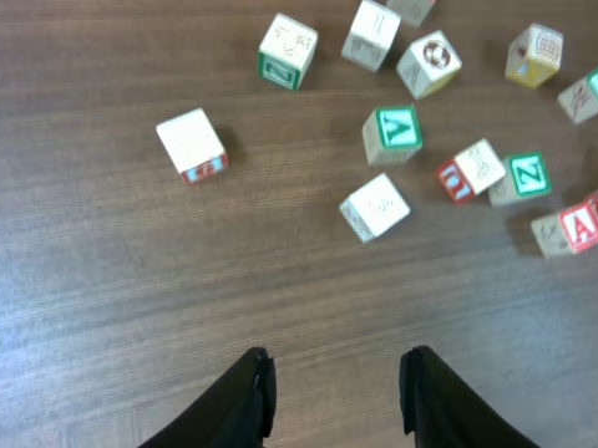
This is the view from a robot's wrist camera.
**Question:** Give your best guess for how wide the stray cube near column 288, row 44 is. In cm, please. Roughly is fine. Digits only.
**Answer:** 3

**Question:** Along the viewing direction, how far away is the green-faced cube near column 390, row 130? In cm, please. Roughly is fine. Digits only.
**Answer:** 27

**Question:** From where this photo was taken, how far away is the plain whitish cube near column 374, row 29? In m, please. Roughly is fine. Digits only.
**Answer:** 0.28

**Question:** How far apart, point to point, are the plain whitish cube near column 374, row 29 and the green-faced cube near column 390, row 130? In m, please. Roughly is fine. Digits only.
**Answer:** 0.07

